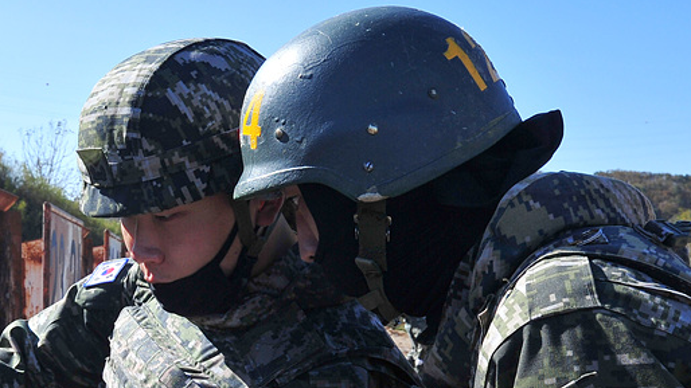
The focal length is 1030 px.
In the real world, how long is the gray steel helmet at pixel (371, 105) (m)?
Approximately 0.306 m.
Estimate the distance between the camera and the gray steel helmet at pixel (371, 105). Measure in m.
Approximately 1.154 m.
Grasp planning: width of the gray steel helmet at pixel (371, 105) (m)?
Approximately 0.215 m.
